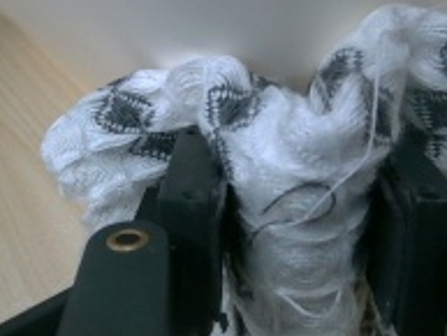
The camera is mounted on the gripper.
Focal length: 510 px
Q: Camera-to-pixel (197,223) range (cm)?
A: 7.3
Q: How much distance lies between pixel (439,211) and pixel (304,63), point to point (cm)?
A: 3.5
Q: depth from camera for pixel (381,172)
Measure in cm.
A: 8.2
